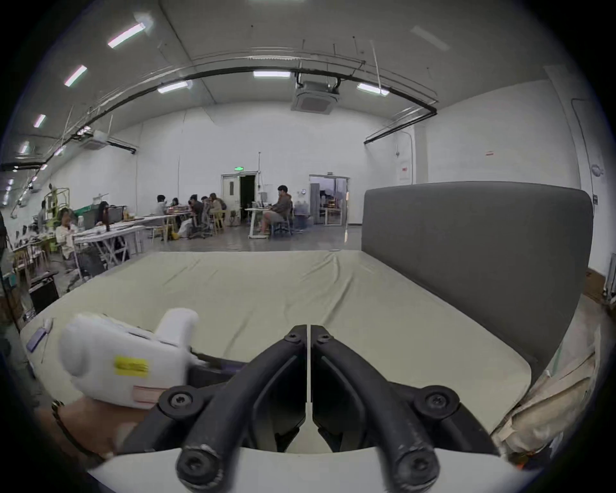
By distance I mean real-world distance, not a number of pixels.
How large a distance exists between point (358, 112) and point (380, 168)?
2.79m

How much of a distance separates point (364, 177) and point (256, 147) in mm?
4645

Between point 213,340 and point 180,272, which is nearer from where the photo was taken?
point 213,340

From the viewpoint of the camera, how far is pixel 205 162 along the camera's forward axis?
19.592ft

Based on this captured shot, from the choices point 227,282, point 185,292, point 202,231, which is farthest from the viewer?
point 202,231

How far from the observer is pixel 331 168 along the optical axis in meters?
6.95

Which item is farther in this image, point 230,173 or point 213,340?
point 230,173

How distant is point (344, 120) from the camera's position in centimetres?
649.1

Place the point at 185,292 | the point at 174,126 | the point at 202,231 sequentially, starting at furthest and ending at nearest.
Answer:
the point at 174,126
the point at 202,231
the point at 185,292

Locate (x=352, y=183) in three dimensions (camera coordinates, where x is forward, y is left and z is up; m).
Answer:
(7.232, -1.858, 2.667)

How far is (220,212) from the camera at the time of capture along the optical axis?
5388mm

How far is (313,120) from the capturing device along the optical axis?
20.772ft

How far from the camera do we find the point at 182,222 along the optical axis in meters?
4.27

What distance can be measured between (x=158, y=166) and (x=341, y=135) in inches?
312.09

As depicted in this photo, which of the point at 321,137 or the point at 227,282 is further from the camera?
the point at 321,137

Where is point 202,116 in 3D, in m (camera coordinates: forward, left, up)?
(5.432, 4.336, 5.334)

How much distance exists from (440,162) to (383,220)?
23.744 feet

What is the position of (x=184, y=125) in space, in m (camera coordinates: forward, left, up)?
(5.335, 5.127, 5.067)

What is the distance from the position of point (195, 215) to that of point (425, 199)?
4877 mm

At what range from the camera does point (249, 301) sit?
0.67 meters

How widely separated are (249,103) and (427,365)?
28.160 feet

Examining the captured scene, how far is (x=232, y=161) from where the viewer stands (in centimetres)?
620.6

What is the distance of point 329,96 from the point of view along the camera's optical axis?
301.8cm
